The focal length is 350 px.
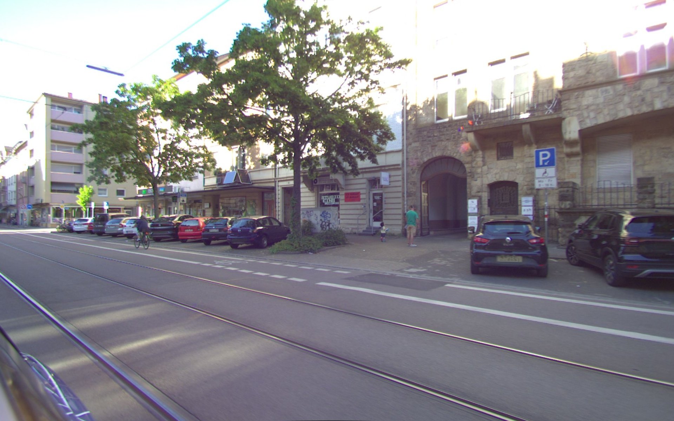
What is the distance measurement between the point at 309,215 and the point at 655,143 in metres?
13.7

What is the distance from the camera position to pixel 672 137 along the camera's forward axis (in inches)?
478

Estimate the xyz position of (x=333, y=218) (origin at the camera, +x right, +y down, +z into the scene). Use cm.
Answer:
(8, 42, 1645)

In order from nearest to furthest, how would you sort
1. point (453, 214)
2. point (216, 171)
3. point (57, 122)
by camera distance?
point (453, 214) → point (216, 171) → point (57, 122)

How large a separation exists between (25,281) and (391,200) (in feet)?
51.2

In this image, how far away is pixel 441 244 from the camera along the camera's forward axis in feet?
50.4

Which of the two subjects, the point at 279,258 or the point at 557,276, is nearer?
the point at 557,276

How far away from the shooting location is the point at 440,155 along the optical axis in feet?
58.1

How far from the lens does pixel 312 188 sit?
2345 cm

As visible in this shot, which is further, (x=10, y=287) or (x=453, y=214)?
(x=453, y=214)

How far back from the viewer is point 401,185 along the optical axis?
19.2m

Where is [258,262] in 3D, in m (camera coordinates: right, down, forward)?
(-2.50, 1.78, 12.01)

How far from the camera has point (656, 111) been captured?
11.8m

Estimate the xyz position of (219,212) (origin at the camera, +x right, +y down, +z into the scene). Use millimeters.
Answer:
(-10085, 286, 31391)

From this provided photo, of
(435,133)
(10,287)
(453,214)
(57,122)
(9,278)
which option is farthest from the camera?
(57,122)

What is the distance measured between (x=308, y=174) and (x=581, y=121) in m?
12.4

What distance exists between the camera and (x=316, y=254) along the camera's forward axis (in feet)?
45.3

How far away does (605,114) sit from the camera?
12.3 meters

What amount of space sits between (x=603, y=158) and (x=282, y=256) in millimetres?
12964

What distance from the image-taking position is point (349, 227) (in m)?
21.4

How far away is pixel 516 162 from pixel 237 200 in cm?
2272

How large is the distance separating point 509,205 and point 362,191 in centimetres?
807

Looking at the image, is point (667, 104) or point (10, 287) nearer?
point (10, 287)
